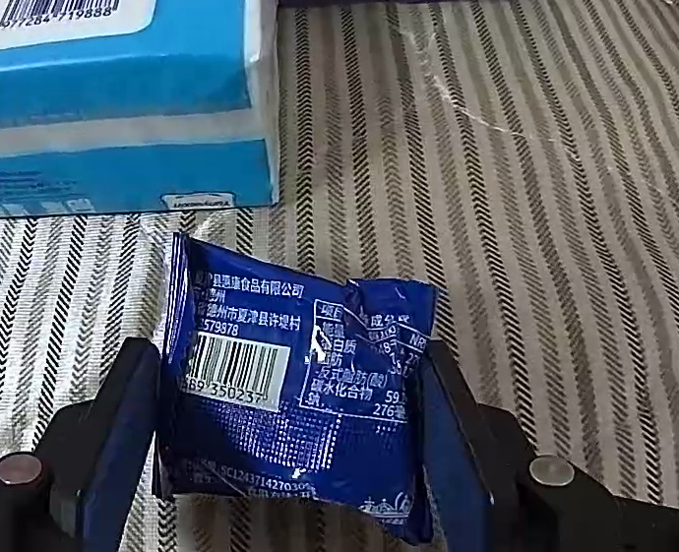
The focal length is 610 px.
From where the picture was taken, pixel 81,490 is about 7.3 centimetres away.
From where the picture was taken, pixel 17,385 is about 13.4 centimetres away.
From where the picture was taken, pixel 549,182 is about 16.2 centimetres away.
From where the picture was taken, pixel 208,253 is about 11.4 centimetres away.
